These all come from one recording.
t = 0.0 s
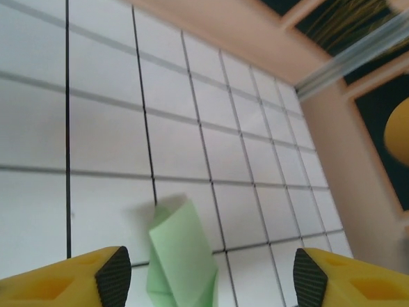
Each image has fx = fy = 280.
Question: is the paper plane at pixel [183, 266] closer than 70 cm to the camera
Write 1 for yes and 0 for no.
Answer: 1

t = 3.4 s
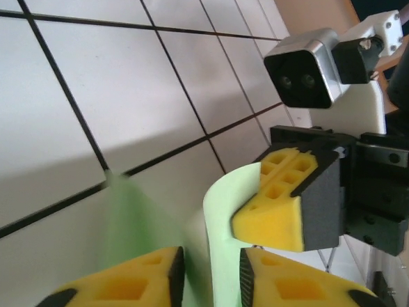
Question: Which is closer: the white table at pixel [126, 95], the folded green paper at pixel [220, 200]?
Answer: The folded green paper.

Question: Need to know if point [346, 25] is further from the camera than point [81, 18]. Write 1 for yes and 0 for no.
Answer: 1

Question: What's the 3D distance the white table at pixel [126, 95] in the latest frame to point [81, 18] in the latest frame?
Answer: 5.5 cm.

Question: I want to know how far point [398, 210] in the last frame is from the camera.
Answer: 15.5 cm.

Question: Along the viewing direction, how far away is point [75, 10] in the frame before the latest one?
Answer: 37.4 cm.

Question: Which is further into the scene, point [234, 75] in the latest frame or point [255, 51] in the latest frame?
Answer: Point [255, 51] in the latest frame.

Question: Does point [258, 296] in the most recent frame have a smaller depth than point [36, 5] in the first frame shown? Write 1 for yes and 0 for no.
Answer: 1

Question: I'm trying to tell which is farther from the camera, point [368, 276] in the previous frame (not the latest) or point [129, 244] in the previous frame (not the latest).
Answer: Point [129, 244] in the previous frame (not the latest).

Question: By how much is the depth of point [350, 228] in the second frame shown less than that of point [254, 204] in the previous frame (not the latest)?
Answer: 27.6 cm.

